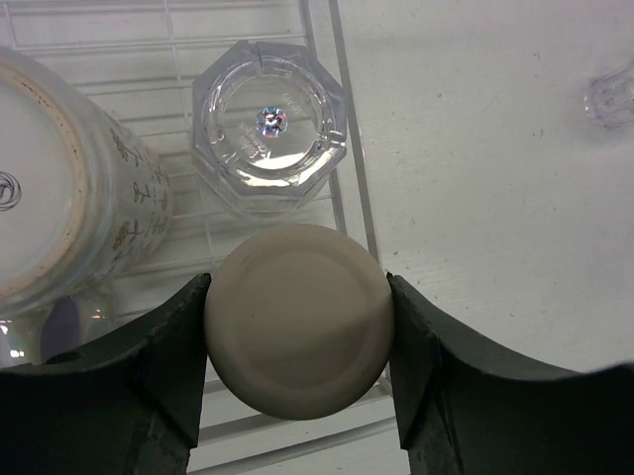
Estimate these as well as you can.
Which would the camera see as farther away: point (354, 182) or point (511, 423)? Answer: Point (354, 182).
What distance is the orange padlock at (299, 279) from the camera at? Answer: I don't see any orange padlock in this image.
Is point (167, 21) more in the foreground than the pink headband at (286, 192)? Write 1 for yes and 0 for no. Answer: This image doesn't seem to have a pink headband in it.
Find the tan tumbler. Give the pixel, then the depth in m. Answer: (297, 336), 0.116 m
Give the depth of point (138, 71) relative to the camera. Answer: 0.269 m.
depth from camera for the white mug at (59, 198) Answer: 0.118 m.
